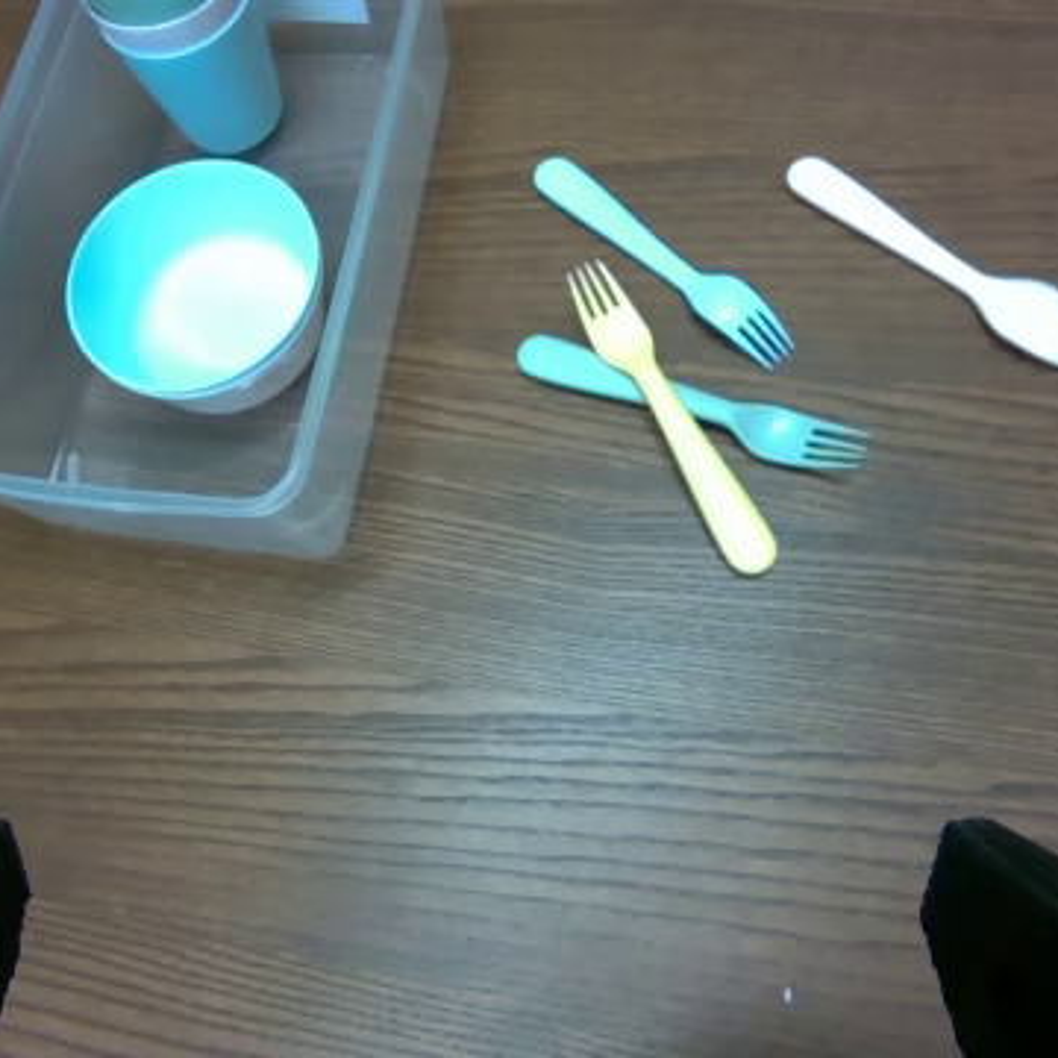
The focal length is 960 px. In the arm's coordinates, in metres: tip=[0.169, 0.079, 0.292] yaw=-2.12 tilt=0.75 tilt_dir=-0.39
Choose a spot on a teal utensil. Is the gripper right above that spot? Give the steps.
Teal utensil: pixel (792, 439)
Spot straight below the gripper: (573, 846)
Gap right in the picture ~ 0.100 m
Gap up in the picture ~ 0.169 m
Picture right, in the arm's axes = (cos(yaw), sin(yaw)) = (cos(-2.12), sin(-2.12)) = (-0.522, -0.853)
Picture up, in the arm's axes = (-sin(yaw), cos(yaw)) = (0.853, -0.522)
Move = gap right * picture right + gap up * picture up = 0.100 * (-0.522, -0.853) + 0.169 * (0.853, -0.522) = (0.092, -0.174) m
Goal = tip + move = (0.169, 0.079) + (0.092, -0.174) = (0.261, -0.095) m
Length of the move = sqrt(0.092**2 + (-0.174)**2) = 0.197 m
Lined up (within 0.02 m)? 0.197 >= 0.02, so no
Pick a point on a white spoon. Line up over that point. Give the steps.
White spoon: pixel (1033, 312)
Spot straight below the gripper: (573, 846)
Gap right in the picture ~ 0.205 m
Gap up in the picture ~ 0.220 m
Picture right, in the arm's axes = (cos(yaw), sin(yaw)) = (cos(-2.12), sin(-2.12)) = (-0.522, -0.853)
Picture up, in the arm's axes = (-sin(yaw), cos(yaw)) = (0.853, -0.522)
Move = gap right * picture right + gap up * picture up = 0.205 * (-0.522, -0.853) + 0.220 * (0.853, -0.522) = (0.081, -0.290) m
Goal = tip + move = (0.169, 0.079) + (0.081, -0.290) = (0.250, -0.211) m
Length of the move = sqrt(0.081**2 + (-0.290)**2) = 0.301 m
Lined up already (within 0.02 m)? 0.301 >= 0.02, so no
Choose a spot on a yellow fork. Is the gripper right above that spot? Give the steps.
Yellow fork: pixel (606, 312)
Spot straight below the gripper: (573, 846)
Gap right in the picture ~ 0.022 m
Gap up in the picture ~ 0.235 m
Picture right, in the arm's axes = (cos(yaw), sin(yaw)) = (cos(-2.12), sin(-2.12)) = (-0.522, -0.853)
Picture up, in the arm's axes = (-sin(yaw), cos(yaw)) = (0.853, -0.522)
Move = gap right * picture right + gap up * picture up = 0.022 * (-0.522, -0.853) + 0.235 * (0.853, -0.522) = (0.189, -0.141) m
Goal = tip + move = (0.169, 0.079) + (0.189, -0.141) = (0.358, -0.062) m
Length of the move = sqrt(0.189**2 + (-0.141)**2) = 0.236 m
Lined up (within 0.02 m)? 0.236 >= 0.02, so no
